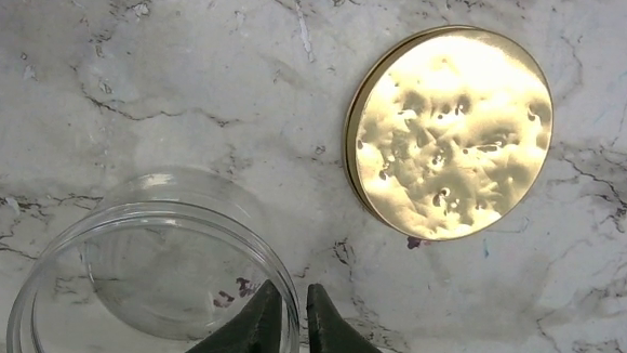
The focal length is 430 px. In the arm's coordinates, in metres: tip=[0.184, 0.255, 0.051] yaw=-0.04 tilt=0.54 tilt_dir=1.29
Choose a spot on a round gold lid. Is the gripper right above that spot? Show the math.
Round gold lid: pixel (451, 116)
Spot straight below the gripper: (286, 253)
Error right in the picture ~ 0.065 m
Error up in the picture ~ 0.057 m
Picture right, in the arm's axes = (cos(yaw), sin(yaw)) = (cos(-0.04), sin(-0.04)) = (0.999, -0.040)
Picture up, in the arm's axes = (-sin(yaw), cos(yaw)) = (0.040, 0.999)
Move = error right * picture right + error up * picture up = 0.065 * (0.999, -0.040) + 0.057 * (0.040, 0.999) = (0.067, 0.054) m
Target = tip + move = (0.184, 0.255) + (0.067, 0.054) = (0.251, 0.309) m
Distance to move = sqrt(0.067**2 + 0.054**2) = 0.086 m
Lined up (within 0.02 m)? 0.086 >= 0.02, so no
